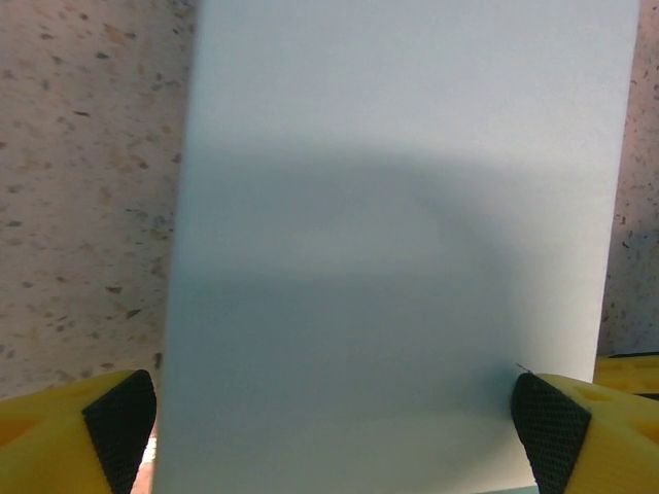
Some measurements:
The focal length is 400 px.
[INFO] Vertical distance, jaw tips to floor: 2.8 centimeters
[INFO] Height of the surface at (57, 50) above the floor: 0.0 centimeters
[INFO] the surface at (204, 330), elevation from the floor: 3.7 centimeters
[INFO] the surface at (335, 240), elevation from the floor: 3.8 centimeters
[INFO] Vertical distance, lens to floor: 11.3 centimeters
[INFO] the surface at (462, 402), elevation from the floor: 3.9 centimeters
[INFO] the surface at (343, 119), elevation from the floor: 3.8 centimeters
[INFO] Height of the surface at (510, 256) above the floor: 4.1 centimeters
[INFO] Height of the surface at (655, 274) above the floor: 0.0 centimeters
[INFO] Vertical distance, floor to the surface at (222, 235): 3.6 centimeters
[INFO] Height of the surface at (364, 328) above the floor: 3.8 centimeters
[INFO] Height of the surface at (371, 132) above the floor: 3.9 centimeters
